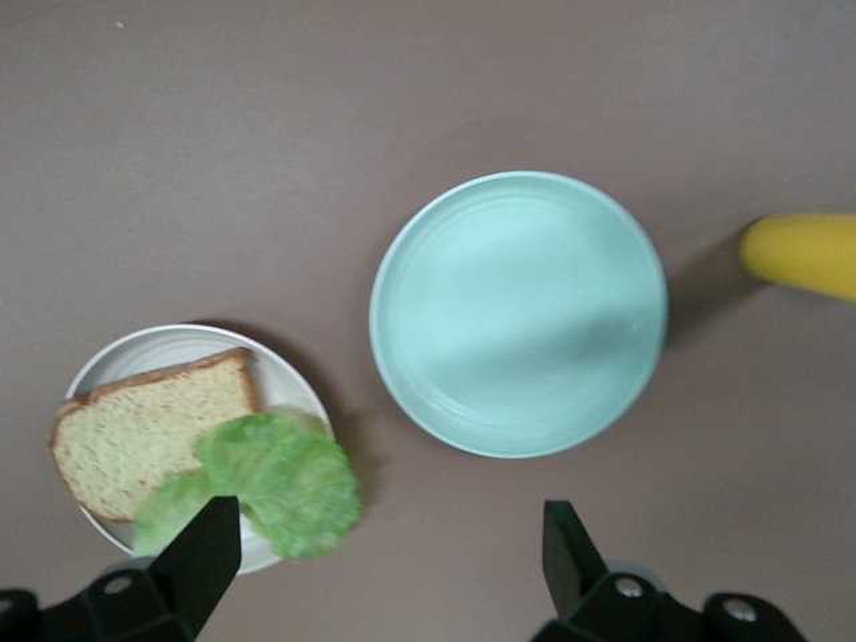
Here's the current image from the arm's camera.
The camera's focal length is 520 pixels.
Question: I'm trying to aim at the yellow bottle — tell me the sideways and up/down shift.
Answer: right: 9.2 inches, up: 3.4 inches

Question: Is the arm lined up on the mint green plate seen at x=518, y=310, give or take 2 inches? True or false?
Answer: false

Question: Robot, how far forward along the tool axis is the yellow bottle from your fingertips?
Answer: 6.0 inches

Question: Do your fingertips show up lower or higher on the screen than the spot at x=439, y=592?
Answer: higher

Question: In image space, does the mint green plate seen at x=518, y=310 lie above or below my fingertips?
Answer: above

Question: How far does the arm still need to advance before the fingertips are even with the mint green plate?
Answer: 8.4 inches

